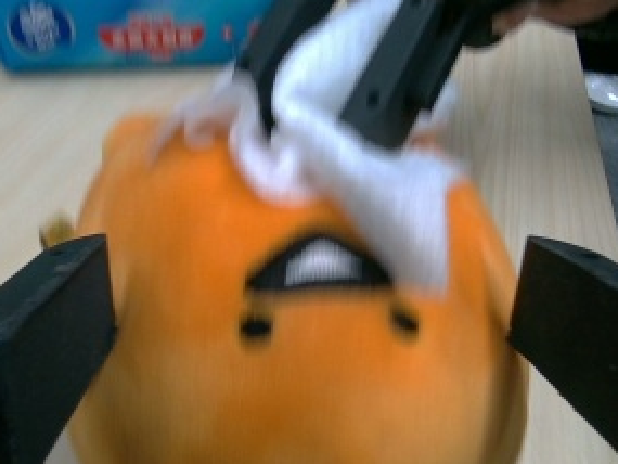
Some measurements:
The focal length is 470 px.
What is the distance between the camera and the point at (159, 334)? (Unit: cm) 9.8 cm
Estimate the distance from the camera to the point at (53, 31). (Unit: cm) 25.3 cm
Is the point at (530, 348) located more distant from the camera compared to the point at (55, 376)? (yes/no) yes
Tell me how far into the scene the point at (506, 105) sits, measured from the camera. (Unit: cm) 30.0 cm
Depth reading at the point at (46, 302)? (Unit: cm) 6.5 cm
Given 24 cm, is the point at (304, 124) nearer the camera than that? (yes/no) yes
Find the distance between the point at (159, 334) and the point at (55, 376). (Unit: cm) 3.2 cm
